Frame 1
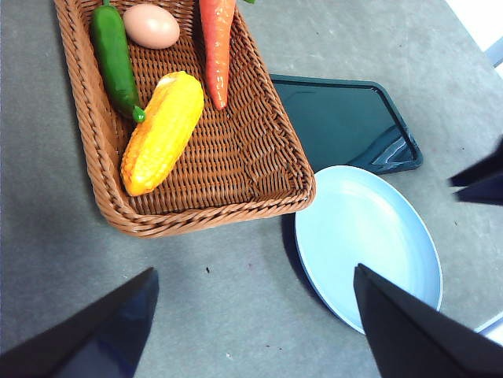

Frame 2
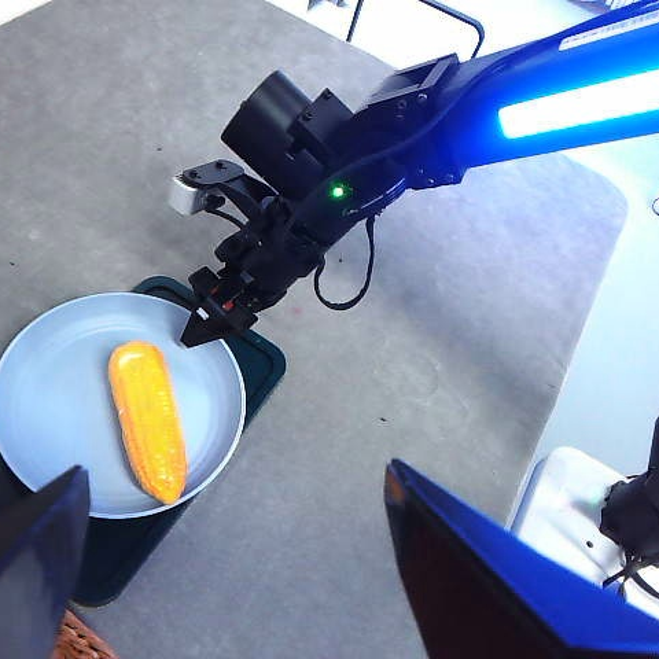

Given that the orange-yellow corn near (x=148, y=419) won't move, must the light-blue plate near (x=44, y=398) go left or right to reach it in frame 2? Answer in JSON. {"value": "right"}
